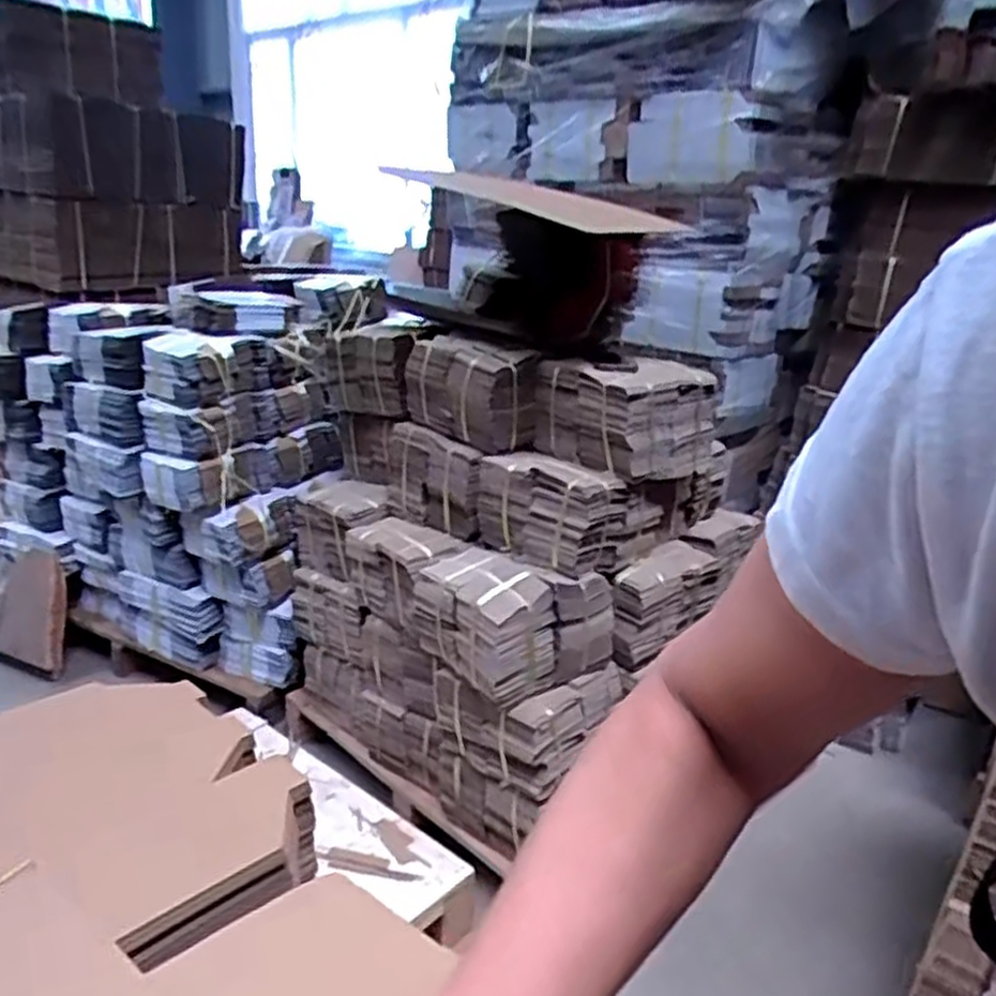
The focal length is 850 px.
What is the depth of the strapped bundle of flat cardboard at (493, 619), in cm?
150.1
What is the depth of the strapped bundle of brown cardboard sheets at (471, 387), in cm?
164.8
